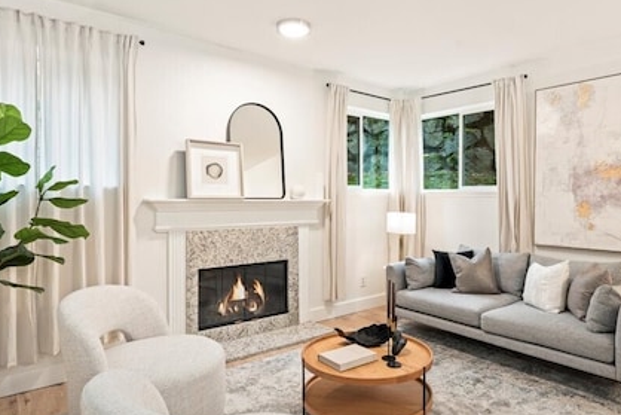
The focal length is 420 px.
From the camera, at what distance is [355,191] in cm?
512

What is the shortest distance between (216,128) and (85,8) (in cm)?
132

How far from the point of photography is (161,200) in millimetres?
3610

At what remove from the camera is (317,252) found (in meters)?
4.74

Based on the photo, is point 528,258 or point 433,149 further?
point 433,149

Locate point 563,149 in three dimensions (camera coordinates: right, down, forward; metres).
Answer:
(2.41, -0.55, 3.82)

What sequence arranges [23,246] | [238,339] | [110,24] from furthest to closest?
1. [238,339]
2. [110,24]
3. [23,246]

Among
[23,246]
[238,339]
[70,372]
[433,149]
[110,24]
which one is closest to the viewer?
[70,372]

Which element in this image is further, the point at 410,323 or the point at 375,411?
the point at 410,323

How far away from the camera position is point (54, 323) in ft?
10.4

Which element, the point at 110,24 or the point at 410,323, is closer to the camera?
the point at 110,24

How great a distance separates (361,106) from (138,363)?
382 centimetres

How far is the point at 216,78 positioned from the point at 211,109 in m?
0.30

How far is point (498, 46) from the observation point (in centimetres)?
378

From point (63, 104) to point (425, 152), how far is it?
3889 millimetres

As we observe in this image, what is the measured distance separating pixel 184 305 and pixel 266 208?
1.18 metres

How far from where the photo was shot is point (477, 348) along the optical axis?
371 cm

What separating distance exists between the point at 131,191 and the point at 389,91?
340cm

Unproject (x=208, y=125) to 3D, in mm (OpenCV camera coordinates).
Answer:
(-919, -755, 3988)

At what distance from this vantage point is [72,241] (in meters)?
3.26

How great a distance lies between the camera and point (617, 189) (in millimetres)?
3467

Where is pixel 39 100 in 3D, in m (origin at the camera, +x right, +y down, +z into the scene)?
(-1.88, -0.75, 3.14)

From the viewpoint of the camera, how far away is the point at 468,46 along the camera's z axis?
381cm
